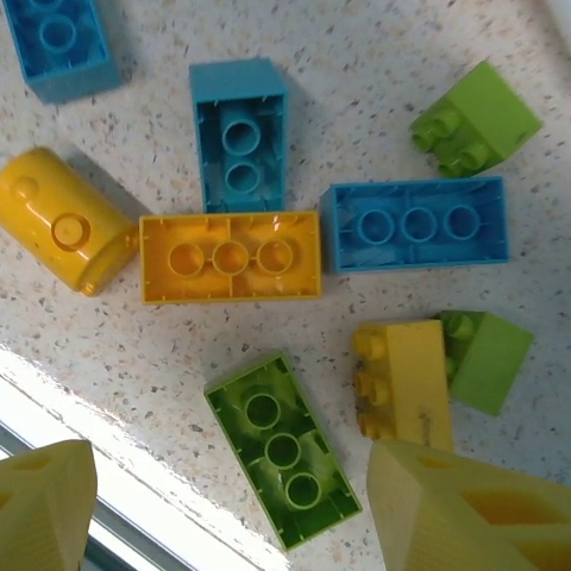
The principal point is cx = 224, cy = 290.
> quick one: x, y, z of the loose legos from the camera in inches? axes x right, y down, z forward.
(0.1, -0.5, 6.7)
